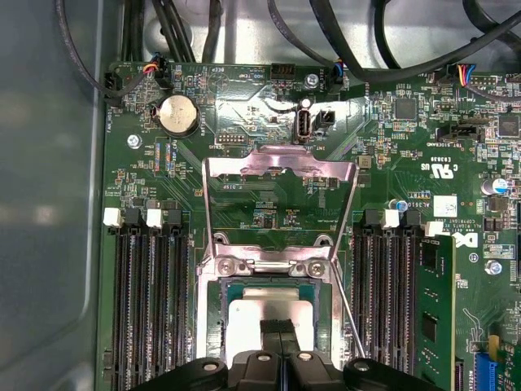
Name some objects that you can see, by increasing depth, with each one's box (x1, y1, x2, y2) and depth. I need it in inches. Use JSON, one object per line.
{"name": "black cable", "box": [267, 0, 333, 68], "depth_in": 4.9}
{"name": "black cable", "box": [309, 0, 521, 83], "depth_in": 4.9}
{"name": "green motherboard", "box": [96, 64, 521, 391], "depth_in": 6.2}
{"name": "blue connector", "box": [475, 353, 497, 391], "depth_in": 6.5}
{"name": "black memory slot", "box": [111, 233, 127, 391], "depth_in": 6.5}
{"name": "black cable", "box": [464, 84, 521, 103], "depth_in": 6.6}
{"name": "silver cylindrical capacitor", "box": [481, 178, 508, 196], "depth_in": 6.6}
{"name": "black memory slot", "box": [395, 236, 409, 371], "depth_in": 6.6}
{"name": "black memory slot", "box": [171, 235, 188, 367], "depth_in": 6.6}
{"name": "black square chip", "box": [395, 99, 417, 120], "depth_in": 6.9}
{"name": "black square chip", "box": [498, 116, 520, 138], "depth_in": 6.9}
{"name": "black cable", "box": [374, 0, 401, 69], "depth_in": 7.1}
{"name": "black cable", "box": [164, 0, 196, 63], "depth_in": 7.2}
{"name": "black cable", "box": [152, 0, 183, 62], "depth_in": 7.2}
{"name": "black cable", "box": [202, 0, 222, 63], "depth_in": 7.4}
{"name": "black cable", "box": [131, 0, 144, 62], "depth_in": 7.4}
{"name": "black cable", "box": [121, 0, 132, 61], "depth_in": 7.5}

